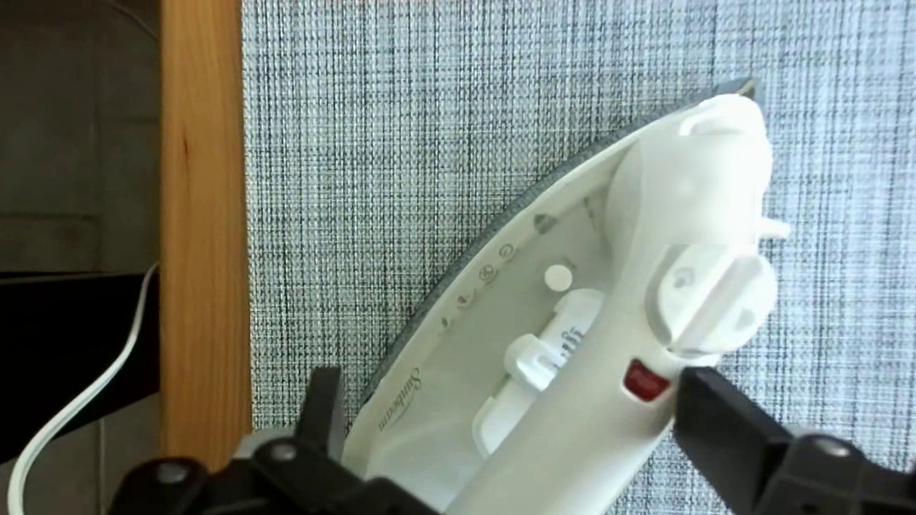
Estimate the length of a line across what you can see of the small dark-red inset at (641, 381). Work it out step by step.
Physical span ~ 1.0 cm
Endpoints: (626, 371), (661, 394)
Span in the image = sqrt((661 - 626)**2 + (394 - 371)**2) = 42 px
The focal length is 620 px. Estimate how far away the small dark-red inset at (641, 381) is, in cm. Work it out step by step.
Depth = focal length * physical span / span in the image = 620 * 1.0 / 42 = 14.8 cm
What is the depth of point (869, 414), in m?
0.269
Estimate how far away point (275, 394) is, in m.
0.291
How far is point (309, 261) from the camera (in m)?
0.280
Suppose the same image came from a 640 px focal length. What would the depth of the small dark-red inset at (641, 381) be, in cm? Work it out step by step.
Depth = focal length * physical span / span in the image = 640 * 1.0 / 42 = 15.2 cm
